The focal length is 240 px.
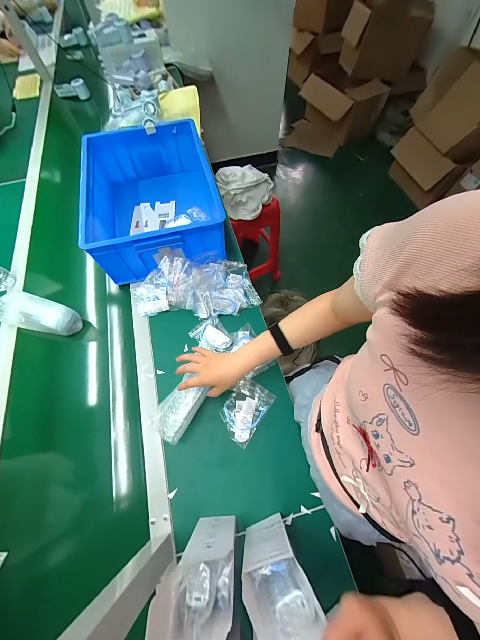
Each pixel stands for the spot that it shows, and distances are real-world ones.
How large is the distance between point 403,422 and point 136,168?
39.51 inches

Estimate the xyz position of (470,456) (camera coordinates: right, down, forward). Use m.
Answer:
(0.148, 0.088, 0.155)

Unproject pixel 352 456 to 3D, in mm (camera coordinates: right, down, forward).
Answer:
(136, 166, 293)

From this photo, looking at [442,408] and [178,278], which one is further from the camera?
[178,278]

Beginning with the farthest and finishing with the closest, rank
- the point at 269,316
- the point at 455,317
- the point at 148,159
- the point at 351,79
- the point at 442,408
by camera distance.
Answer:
the point at 351,79, the point at 269,316, the point at 148,159, the point at 442,408, the point at 455,317

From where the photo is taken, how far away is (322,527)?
0.457 meters

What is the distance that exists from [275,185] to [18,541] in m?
2.237

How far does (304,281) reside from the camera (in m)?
2.225

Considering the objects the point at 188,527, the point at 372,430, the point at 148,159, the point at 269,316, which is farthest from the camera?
the point at 269,316

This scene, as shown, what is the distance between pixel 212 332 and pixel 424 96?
1878 mm

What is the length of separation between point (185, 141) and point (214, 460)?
0.948 m

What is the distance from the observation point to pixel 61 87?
1.102 meters

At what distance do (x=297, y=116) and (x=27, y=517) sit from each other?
2855 mm

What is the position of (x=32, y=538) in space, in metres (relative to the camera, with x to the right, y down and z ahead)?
(-0.433, 0.455, 0.503)

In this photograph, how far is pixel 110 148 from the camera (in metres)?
0.759

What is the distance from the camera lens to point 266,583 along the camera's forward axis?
32.3 cm

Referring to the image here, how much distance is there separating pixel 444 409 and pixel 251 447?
440 mm

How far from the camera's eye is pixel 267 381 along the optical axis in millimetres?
583

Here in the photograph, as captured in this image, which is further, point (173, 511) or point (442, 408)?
point (173, 511)

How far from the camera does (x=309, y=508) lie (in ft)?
1.527

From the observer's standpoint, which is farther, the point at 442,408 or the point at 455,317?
the point at 442,408

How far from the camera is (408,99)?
5.701 feet

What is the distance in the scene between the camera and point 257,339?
0.446 metres
